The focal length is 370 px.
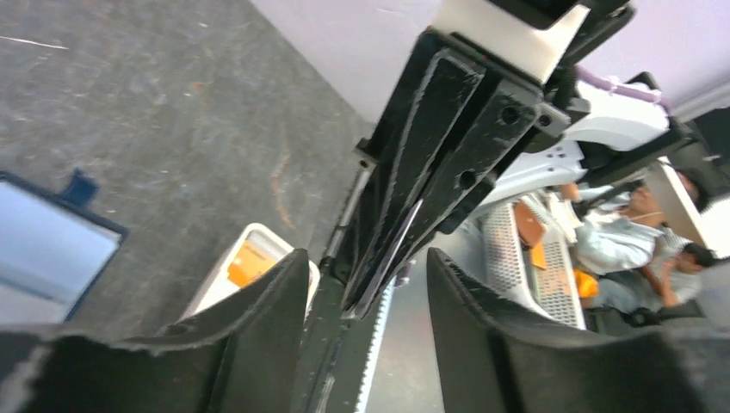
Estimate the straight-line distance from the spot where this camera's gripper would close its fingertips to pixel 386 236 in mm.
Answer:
23

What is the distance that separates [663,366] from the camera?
0.031 meters

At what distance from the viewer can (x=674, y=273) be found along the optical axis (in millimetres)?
2850

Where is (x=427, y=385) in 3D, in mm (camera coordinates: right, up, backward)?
(85, -267, -555)

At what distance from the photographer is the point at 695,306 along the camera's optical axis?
2783mm

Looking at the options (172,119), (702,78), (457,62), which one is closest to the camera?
(457,62)

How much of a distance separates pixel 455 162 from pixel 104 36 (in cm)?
46.0

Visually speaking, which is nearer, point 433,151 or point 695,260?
point 433,151

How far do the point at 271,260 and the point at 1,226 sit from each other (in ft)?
0.698

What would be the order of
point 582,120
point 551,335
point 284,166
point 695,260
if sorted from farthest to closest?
point 695,260
point 284,166
point 582,120
point 551,335

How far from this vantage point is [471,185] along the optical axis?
0.170 m

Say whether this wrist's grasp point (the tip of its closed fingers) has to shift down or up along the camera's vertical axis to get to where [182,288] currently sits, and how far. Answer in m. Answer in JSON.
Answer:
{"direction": "down", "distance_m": 0.062}

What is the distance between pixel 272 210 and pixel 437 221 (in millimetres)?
355

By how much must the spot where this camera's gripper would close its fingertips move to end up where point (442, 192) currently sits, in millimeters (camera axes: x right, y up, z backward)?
(34, 26, -21)

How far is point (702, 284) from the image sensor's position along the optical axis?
2796 millimetres

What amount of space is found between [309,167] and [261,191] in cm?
11.0

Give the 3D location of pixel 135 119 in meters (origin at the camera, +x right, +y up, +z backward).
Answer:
(-0.259, 0.097, -0.406)

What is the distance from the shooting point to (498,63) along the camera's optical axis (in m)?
0.163

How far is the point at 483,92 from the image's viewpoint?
165mm

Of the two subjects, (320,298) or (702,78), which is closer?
(320,298)

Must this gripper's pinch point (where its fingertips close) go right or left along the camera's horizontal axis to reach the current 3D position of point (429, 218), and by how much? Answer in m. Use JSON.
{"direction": "right", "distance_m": 0.029}

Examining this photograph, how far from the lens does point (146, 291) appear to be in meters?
0.343

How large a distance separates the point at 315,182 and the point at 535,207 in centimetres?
64.4

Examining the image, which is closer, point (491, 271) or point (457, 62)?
point (457, 62)

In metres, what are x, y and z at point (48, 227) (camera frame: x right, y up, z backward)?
(-0.262, -0.016, -0.300)

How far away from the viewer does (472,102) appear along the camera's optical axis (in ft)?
0.549

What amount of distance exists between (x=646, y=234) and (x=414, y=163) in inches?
66.73
